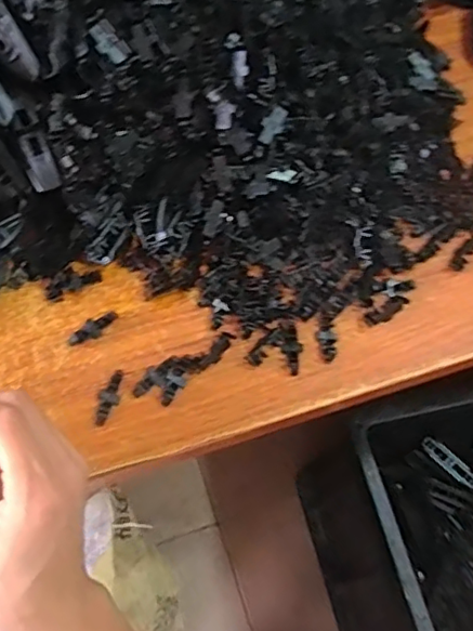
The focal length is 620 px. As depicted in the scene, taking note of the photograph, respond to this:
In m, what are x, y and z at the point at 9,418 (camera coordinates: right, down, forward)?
(-0.105, 0.047, 0.286)

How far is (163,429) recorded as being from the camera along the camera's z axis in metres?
0.390

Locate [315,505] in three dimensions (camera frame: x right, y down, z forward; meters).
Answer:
(0.110, 0.269, 0.940)

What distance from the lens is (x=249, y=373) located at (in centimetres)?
41.2

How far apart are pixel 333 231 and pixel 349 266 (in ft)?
0.091

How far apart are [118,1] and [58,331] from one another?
0.707 feet

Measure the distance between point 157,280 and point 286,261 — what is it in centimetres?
9.2

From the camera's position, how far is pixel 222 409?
400mm

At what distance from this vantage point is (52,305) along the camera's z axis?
41.3 centimetres

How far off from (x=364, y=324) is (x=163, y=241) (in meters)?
0.148

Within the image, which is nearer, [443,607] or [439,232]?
[439,232]

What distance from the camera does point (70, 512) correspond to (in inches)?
11.48

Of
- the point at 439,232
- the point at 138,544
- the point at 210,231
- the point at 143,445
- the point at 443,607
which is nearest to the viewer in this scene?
the point at 143,445

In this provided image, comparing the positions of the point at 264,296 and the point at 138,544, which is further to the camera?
the point at 138,544

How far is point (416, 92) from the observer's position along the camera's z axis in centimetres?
48.7

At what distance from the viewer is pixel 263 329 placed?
0.423 meters

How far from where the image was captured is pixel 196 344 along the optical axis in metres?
0.416

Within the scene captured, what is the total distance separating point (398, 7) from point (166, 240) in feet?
1.026

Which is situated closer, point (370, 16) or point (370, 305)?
point (370, 305)

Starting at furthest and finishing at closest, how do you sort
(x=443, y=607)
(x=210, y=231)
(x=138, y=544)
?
(x=138, y=544)
(x=443, y=607)
(x=210, y=231)

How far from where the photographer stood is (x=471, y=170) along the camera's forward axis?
1.656 ft

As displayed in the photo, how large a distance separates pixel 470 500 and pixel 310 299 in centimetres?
46.1

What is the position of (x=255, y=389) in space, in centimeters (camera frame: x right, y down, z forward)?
(1.1, 4.6, 40.8)
